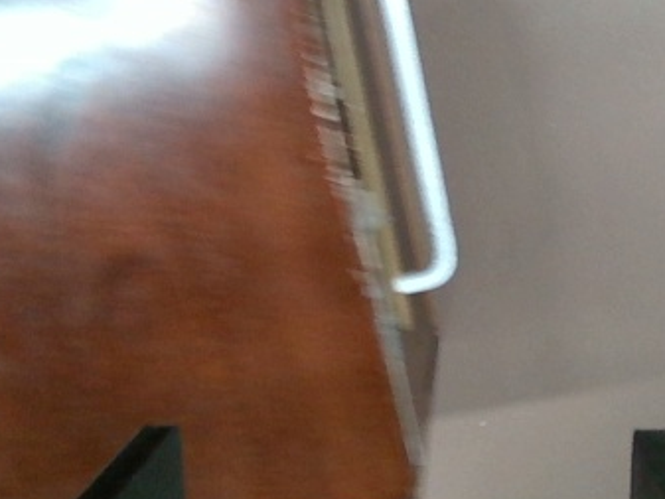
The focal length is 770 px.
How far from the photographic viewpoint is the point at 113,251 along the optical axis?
1.171 feet

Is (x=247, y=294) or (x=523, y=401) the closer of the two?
(x=247, y=294)

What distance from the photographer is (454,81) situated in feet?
1.696

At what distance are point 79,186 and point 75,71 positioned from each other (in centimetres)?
4.9

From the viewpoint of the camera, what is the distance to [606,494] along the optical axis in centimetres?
57.0

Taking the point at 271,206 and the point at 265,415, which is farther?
the point at 265,415

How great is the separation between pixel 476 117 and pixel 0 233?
0.302 metres

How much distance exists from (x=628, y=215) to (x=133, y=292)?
1.105ft

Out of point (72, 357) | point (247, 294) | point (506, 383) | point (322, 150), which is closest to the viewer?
point (322, 150)

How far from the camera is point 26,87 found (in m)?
0.345

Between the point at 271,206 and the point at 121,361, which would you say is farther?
the point at 121,361

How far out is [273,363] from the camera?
356 mm

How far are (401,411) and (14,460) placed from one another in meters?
0.184

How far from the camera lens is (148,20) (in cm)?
32.8

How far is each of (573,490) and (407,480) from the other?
271 mm

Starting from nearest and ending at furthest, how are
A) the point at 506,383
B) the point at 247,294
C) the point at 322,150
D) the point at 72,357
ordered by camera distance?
1. the point at 322,150
2. the point at 247,294
3. the point at 72,357
4. the point at 506,383

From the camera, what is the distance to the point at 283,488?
37.1cm

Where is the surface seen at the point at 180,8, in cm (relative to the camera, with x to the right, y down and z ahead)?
(-6.2, -10.1, 32.4)

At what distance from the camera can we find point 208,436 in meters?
0.371

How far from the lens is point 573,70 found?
50.0 cm

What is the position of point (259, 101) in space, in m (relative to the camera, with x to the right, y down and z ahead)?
(-0.030, -0.063, 0.327)

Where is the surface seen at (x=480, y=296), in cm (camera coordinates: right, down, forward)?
(10.8, 3.4, 55.1)

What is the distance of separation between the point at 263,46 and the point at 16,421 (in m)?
0.210
